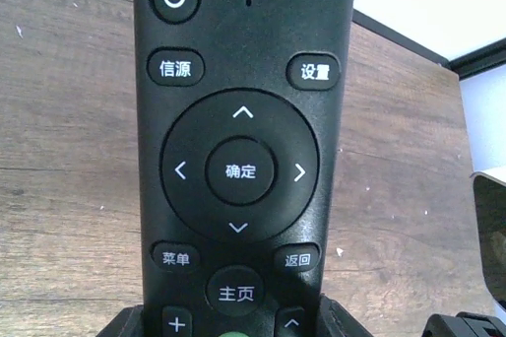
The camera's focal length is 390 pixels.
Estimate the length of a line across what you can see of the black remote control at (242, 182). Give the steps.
Actual span ≈ 3.9 cm
Endpoints: (141, 182), (332, 182)
Apparent span = 332 - 141 = 191 px
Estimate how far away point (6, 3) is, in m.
0.24
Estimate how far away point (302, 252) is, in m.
0.08
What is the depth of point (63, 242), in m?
0.24
